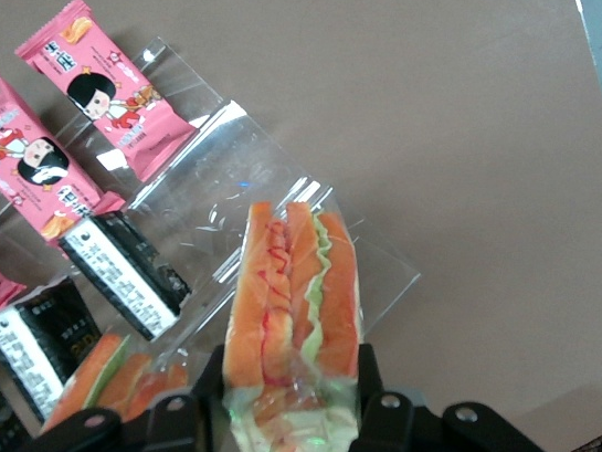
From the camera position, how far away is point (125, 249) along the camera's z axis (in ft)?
0.77

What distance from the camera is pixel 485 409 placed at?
0.10 metres

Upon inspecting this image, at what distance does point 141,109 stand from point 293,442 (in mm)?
250

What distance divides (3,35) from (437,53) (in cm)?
36.5

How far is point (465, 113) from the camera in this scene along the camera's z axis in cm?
38.7

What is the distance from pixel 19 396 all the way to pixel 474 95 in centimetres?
42.9

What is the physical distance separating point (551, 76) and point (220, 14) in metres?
0.31

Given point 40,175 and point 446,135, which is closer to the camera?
point 40,175

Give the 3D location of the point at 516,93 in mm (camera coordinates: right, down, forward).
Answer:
(205, -126, 390)

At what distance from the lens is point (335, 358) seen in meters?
0.13

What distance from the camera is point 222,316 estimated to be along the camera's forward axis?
27.4cm

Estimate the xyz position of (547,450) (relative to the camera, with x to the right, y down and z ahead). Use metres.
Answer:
(0.256, 0.234, 0.430)

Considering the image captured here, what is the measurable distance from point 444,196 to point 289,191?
145 millimetres

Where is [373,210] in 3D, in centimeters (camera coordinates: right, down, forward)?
(6.7, -1.4, 38.9)

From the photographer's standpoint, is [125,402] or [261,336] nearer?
[261,336]

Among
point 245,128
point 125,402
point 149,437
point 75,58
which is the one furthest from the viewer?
point 245,128

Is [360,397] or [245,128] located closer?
[360,397]

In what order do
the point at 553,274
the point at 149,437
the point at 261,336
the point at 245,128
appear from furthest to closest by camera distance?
the point at 553,274 > the point at 245,128 > the point at 261,336 > the point at 149,437

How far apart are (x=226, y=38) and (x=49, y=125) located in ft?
0.54

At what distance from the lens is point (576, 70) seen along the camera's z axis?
1.288 feet

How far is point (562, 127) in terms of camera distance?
39.7 centimetres

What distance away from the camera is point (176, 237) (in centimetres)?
37.2

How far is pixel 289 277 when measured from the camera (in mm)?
157
